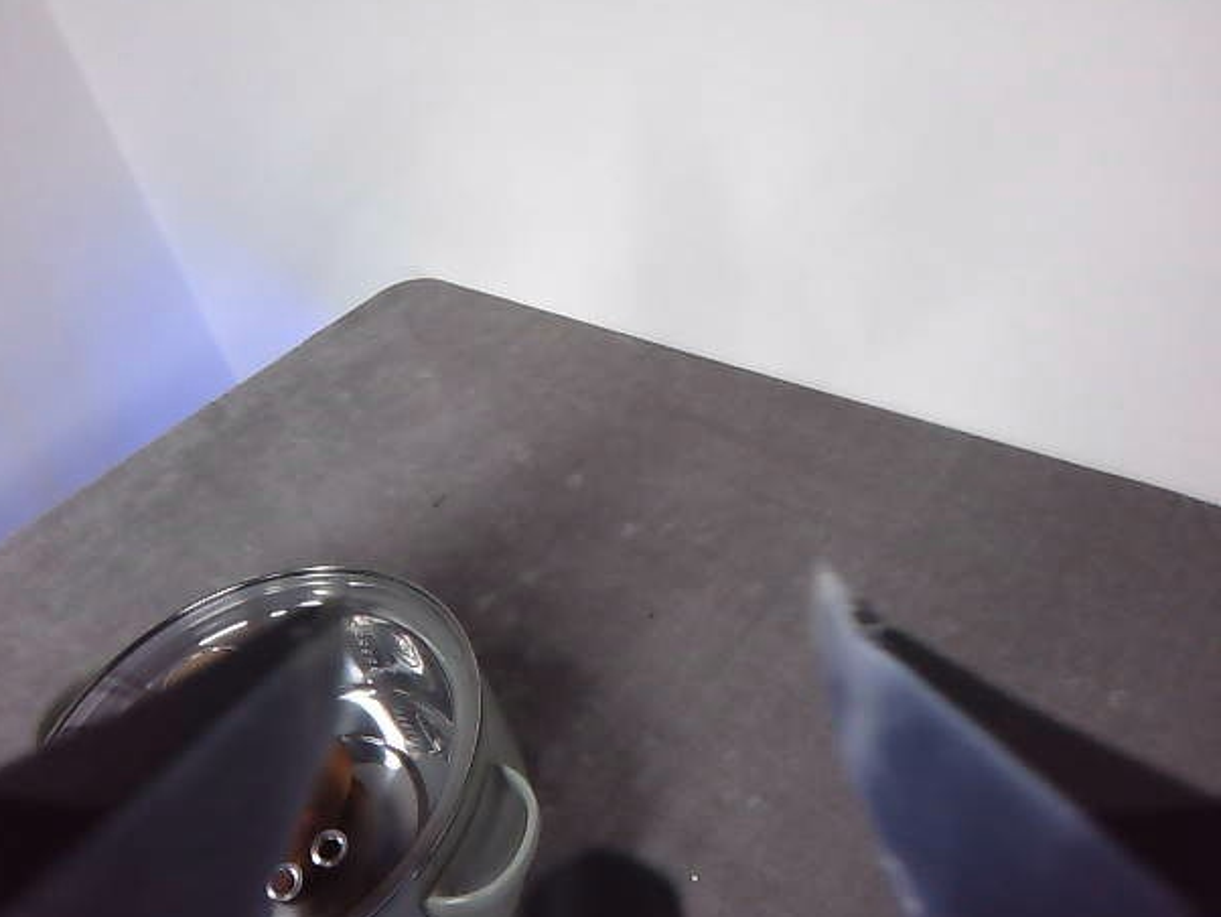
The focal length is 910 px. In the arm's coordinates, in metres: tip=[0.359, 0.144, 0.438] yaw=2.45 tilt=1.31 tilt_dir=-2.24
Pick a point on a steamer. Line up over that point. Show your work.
Steamer: pixel (400, 666)
Going straight down, the gripper lands: below the image
Gap right in the image ~ -0.141 m
Gap up in the image ~ 0.268 m
Image right, in the arm's axes = (cos(yaw), sin(yaw)) = (cos(2.45), sin(2.45)) = (-0.770, 0.638)
Image up, in the arm's axes = (-sin(yaw), cos(yaw)) = (-0.638, -0.770)
Move = gap right * image right + gap up * image up = -0.141 * (-0.770, 0.638) + 0.268 * (-0.638, -0.770) = (-0.062, -0.296) m
Target = tip + move = (0.359, 0.144) + (-0.062, -0.296) = (0.297, -0.152) m
Distance to move = sqrt((-0.062)**2 + (-0.296)**2) = 0.302 m
Lined up before the move (within 0.02 m)? 0.302 >= 0.02, so no
